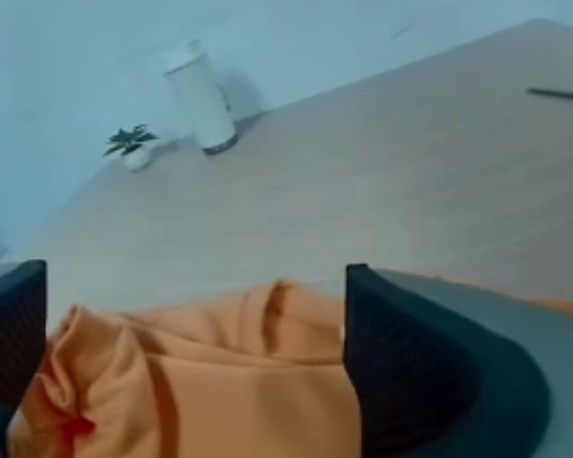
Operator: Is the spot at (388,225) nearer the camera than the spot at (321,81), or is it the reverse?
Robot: The closer one is the spot at (388,225).
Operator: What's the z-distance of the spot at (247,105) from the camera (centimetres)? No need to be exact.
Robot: Looks like 64 cm.
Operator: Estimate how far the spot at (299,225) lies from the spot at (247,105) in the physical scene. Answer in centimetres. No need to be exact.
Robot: It comes to 39 cm.
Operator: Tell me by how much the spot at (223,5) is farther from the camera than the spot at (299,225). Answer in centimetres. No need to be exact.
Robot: The spot at (223,5) sits 17 cm further back.
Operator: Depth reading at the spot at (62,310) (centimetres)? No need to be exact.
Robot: Roughly 33 cm from the viewpoint.
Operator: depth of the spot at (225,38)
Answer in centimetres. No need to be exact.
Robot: Looks like 55 cm.
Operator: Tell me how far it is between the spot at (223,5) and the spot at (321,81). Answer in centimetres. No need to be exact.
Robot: The distance is about 24 cm.
